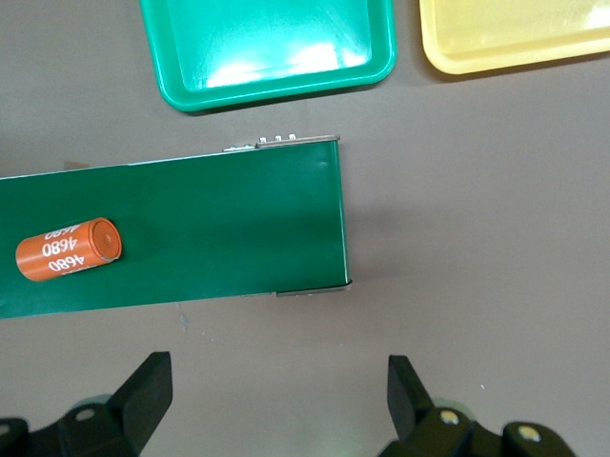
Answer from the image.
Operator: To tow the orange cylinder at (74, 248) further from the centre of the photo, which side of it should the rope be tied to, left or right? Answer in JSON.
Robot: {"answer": "left"}
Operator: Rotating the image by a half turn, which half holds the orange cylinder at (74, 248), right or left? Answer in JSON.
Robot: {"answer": "right"}
